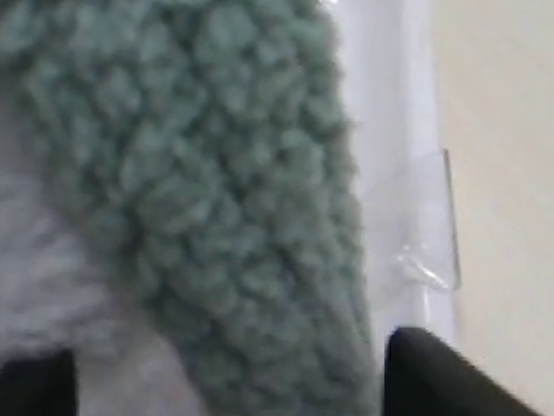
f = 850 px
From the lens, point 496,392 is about 99 mm away.
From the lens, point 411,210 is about 206 mm away.
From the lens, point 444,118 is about 218 mm away.
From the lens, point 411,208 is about 207 mm away.
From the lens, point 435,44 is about 227 mm away.
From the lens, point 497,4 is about 232 mm away.
